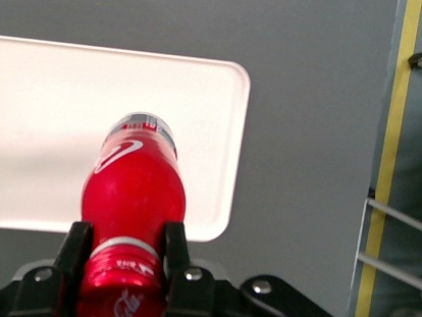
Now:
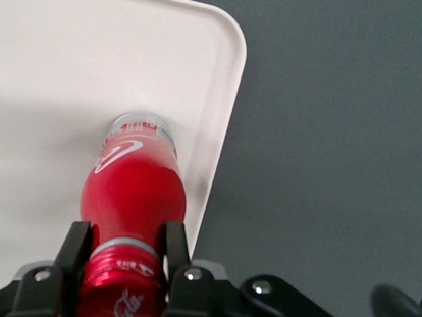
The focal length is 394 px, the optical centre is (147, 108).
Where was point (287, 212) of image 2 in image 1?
[278, 168]
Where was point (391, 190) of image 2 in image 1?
[333, 150]
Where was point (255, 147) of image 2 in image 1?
[255, 134]
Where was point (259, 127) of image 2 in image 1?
[256, 123]
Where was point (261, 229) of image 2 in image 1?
[264, 179]
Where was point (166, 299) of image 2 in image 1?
moved
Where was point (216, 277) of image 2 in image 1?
on the gripper
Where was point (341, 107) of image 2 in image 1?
[299, 108]
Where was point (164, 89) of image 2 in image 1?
[205, 108]
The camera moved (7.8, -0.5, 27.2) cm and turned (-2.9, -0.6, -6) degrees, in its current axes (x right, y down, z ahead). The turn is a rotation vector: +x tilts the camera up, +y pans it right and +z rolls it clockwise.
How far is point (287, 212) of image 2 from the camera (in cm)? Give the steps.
Match in image 1: (278, 168)
Lens distortion: small
Corrected for the turn = (278, 168) rotated by (2.9, 0.6, 6) degrees = (276, 161)
Parallax in y = 161 - 212 = -51 px
Pixels from centre = 161 - 108 = 53 px
Depth = (focal length * move down - pixels from centre * move ahead) / parallax = (394 * (-0.5) - 53 * 27.2) / (-51) = (-197 - 1441.6) / (-51) = -1638.6 / (-51) = 32.1 cm
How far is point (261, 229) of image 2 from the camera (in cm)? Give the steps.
Match in image 1: (264, 179)
Lens distortion: small
Corrected for the turn = (264, 179) rotated by (2.9, 0.6, 6) degrees = (260, 171)
Parallax in y = 171 - 229 = -58 px
Pixels from centre = 171 - 108 = 63 px
Depth = (focal length * move down - pixels from centre * move ahead) / parallax = (394 * (-0.5) - 63 * 27.2) / (-58) = (-197 - 1713.6) / (-58) = -1910.6 / (-58) = 32.9 cm
